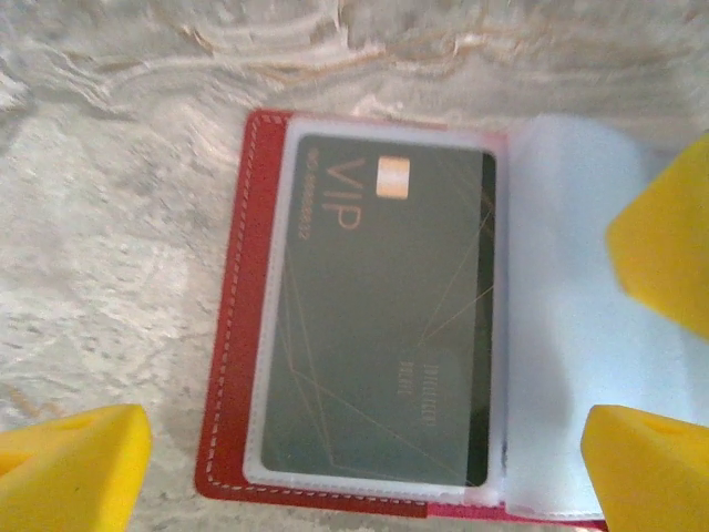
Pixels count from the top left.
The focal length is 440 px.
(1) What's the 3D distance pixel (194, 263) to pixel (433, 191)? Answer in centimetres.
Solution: 6.9 centimetres
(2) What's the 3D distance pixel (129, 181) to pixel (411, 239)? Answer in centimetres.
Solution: 8.5 centimetres
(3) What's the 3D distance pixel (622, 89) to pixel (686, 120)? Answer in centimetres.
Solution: 2.1 centimetres
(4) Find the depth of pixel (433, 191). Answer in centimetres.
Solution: 11.6 centimetres
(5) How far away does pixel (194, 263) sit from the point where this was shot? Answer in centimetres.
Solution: 12.2 centimetres
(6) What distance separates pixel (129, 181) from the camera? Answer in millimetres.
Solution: 127 millimetres
